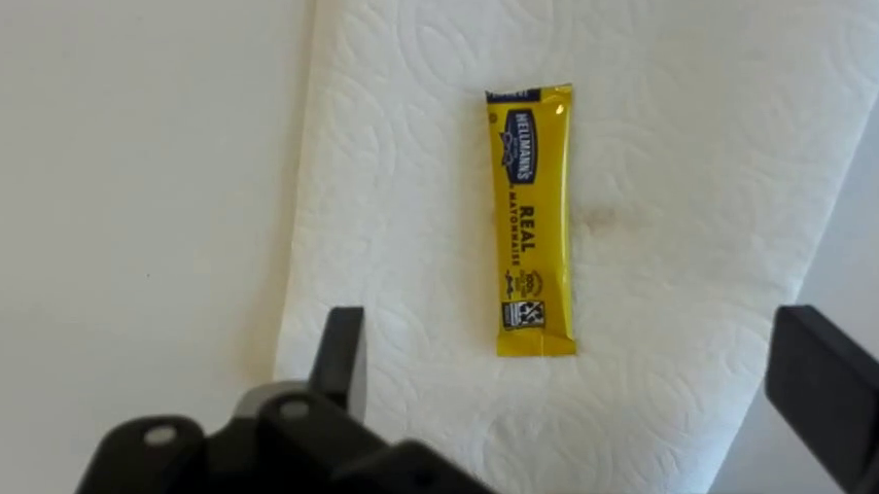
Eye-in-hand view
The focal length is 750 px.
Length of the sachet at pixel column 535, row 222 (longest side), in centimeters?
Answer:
9.9 cm
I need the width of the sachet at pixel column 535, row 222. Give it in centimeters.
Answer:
2.5 cm
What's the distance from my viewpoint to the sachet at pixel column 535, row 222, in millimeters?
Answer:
264 mm
